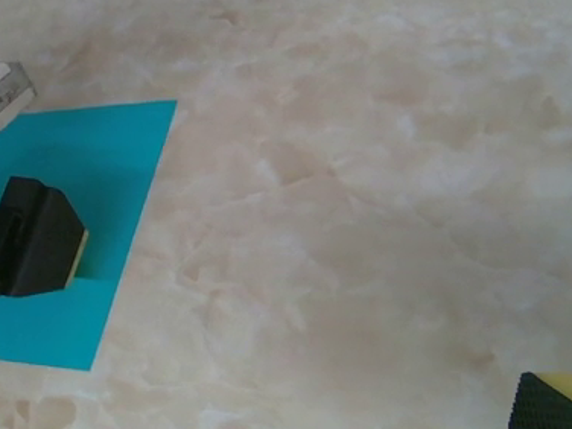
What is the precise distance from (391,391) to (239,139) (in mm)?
183

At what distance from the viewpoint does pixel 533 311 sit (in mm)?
281

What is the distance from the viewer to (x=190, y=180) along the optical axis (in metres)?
0.376

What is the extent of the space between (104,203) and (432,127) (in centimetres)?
21.0

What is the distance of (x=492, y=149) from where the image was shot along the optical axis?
0.331 meters

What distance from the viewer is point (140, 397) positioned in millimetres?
305

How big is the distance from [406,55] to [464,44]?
3.5cm

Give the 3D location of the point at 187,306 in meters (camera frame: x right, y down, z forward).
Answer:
(-0.054, 0.050, 0.327)

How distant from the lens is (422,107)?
14.14 inches

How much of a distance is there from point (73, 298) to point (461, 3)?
0.310m

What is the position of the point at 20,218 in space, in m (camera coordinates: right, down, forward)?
(-0.136, 0.002, 0.296)

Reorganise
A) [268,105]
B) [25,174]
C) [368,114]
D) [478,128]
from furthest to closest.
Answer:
[25,174]
[268,105]
[368,114]
[478,128]

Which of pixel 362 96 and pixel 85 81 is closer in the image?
pixel 362 96

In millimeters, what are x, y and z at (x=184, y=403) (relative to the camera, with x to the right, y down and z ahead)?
(-50, 93, 298)

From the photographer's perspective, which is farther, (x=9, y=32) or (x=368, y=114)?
(x=9, y=32)

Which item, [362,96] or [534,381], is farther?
[362,96]

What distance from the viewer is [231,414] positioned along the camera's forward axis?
11.39 inches

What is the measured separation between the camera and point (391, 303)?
0.299m

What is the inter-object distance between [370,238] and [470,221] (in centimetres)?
5.0

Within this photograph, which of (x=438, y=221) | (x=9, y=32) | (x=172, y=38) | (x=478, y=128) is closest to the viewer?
(x=438, y=221)

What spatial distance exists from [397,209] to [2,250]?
20.5 cm

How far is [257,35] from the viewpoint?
17.12 inches

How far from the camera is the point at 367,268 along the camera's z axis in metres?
0.312
